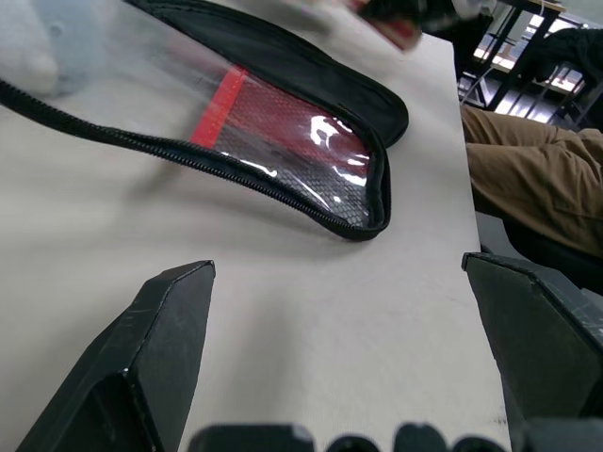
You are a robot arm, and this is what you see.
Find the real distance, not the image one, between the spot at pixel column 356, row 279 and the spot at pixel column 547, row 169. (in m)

Looks like 0.721 m.

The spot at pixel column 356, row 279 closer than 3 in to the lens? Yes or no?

No.

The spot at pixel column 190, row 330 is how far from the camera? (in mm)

I'd say 82 mm.

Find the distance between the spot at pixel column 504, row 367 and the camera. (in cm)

Depth: 8.4 cm.

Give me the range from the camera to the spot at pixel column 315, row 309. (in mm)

Approximately 159 mm.

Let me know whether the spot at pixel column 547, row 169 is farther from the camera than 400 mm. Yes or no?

Yes.

